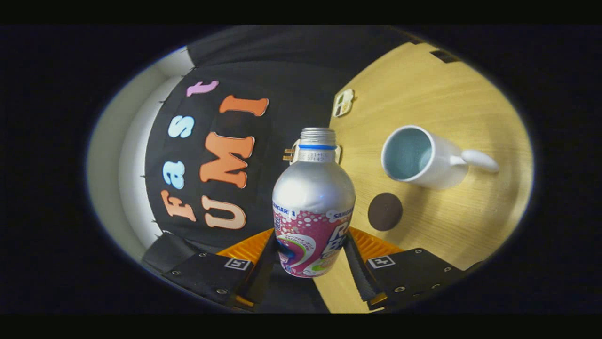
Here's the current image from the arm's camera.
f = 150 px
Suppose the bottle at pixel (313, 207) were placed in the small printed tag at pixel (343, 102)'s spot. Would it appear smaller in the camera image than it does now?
Yes
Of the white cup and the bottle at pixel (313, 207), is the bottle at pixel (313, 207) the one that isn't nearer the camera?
No
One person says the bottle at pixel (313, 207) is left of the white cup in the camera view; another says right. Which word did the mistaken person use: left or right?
Right
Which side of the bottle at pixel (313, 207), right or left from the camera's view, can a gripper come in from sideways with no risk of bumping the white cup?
Left
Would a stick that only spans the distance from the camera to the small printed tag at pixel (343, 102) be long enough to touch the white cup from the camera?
Yes
